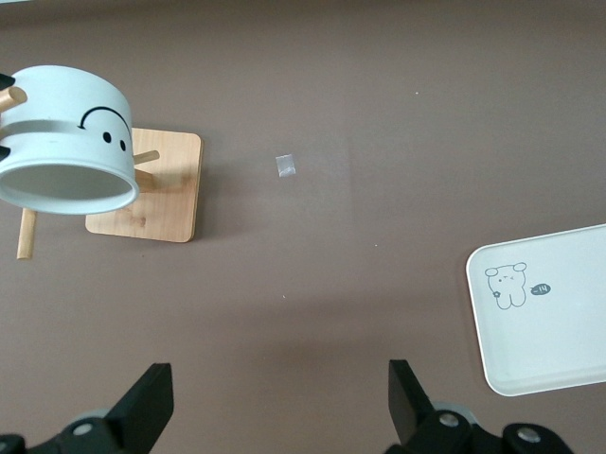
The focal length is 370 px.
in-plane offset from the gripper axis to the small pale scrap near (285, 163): left 0.8 inches, up 5.1 inches
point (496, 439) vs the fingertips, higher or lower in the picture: lower
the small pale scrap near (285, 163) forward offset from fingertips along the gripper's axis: 15.2 inches
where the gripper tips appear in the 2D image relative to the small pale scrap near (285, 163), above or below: below
